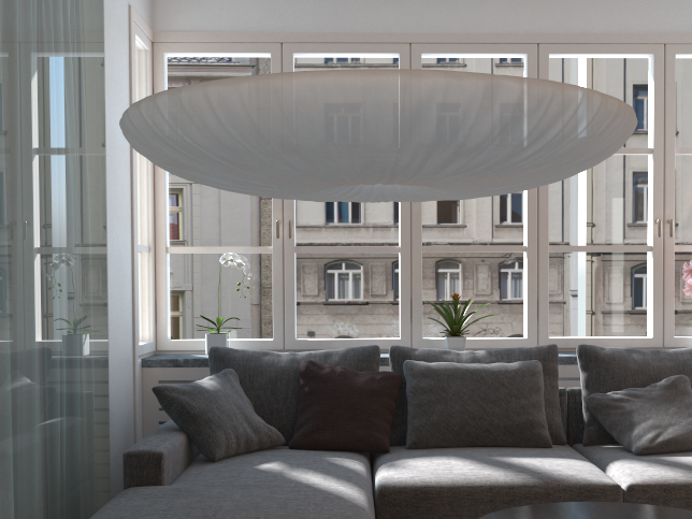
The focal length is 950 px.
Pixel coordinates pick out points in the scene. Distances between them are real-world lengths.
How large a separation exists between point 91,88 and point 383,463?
198 cm

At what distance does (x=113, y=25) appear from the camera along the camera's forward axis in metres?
4.39

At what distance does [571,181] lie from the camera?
57.0 m

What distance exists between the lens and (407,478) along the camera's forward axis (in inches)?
145

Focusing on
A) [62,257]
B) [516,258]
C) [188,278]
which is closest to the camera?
[62,257]

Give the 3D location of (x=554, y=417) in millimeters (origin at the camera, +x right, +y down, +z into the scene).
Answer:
(983, 742, 4401)

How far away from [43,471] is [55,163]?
3.61ft

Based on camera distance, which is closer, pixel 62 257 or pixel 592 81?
pixel 62 257

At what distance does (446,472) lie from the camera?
374 cm

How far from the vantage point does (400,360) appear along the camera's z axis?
4.53 m

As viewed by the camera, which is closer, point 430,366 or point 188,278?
point 430,366

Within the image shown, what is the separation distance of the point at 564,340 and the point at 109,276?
7.96 feet

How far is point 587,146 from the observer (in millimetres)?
2447

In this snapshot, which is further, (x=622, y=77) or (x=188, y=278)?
(x=188, y=278)

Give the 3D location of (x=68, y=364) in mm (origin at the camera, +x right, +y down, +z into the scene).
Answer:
(-1047, 399, 3615)

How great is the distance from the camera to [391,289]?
60399 millimetres

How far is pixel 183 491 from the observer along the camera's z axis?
339 centimetres

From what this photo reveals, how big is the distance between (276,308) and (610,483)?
216cm

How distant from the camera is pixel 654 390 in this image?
4.32 meters

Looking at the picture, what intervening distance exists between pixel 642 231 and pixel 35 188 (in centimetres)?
5282

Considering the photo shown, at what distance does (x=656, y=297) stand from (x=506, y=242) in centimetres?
5375

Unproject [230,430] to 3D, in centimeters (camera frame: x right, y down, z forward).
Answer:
(-49, 73, 406)

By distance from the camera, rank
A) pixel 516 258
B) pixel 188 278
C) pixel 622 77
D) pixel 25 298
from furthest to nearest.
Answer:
pixel 188 278 > pixel 516 258 > pixel 622 77 > pixel 25 298
